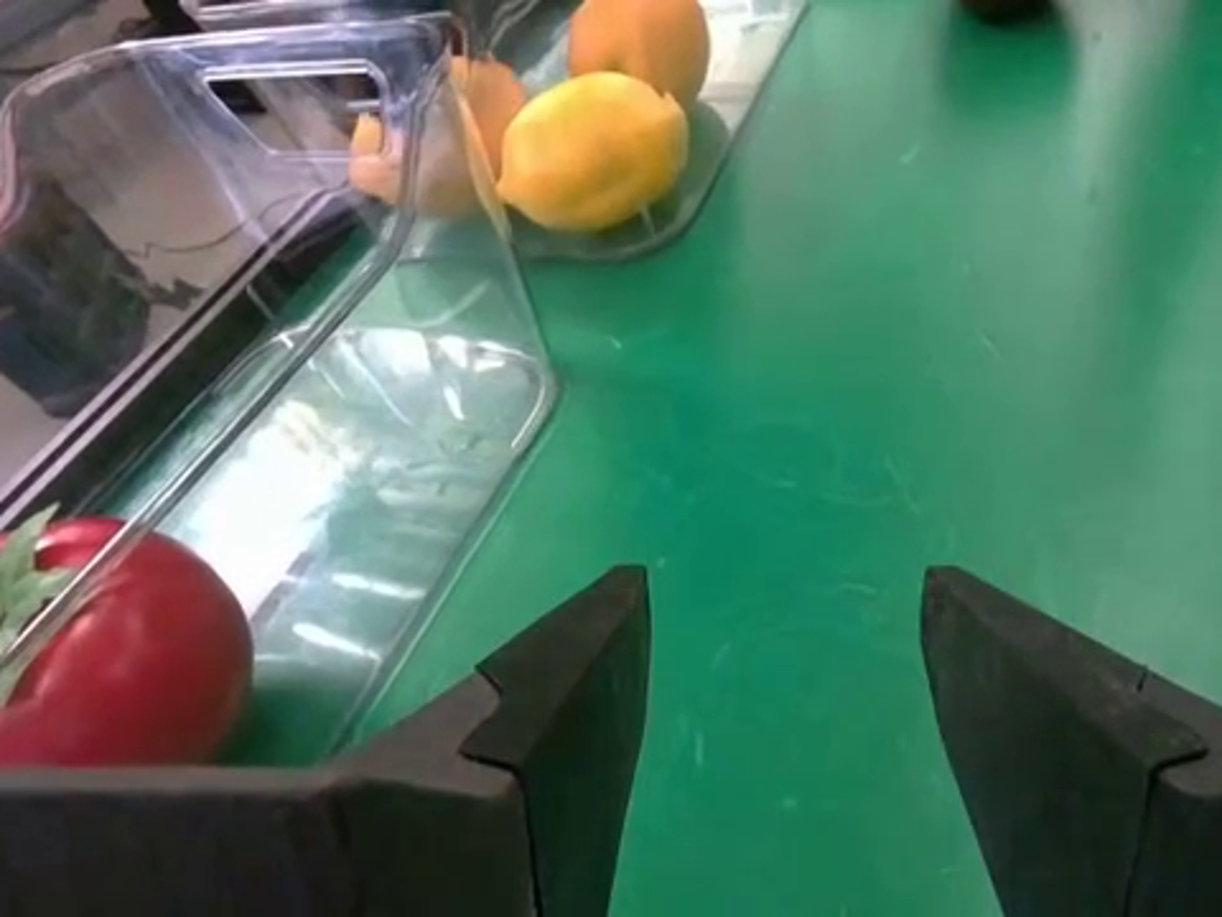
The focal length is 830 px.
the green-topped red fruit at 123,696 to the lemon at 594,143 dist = 21.4 cm
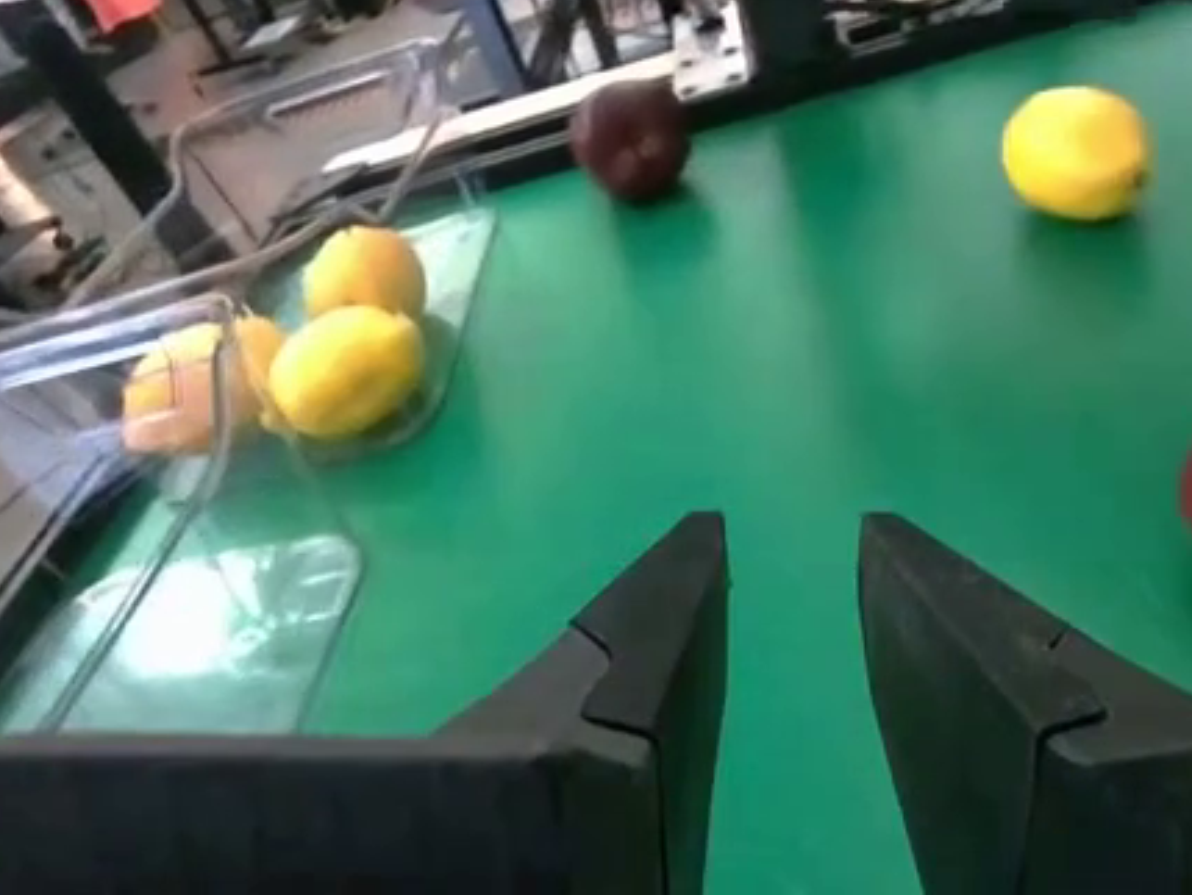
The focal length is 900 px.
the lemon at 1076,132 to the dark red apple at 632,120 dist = 23.0 cm
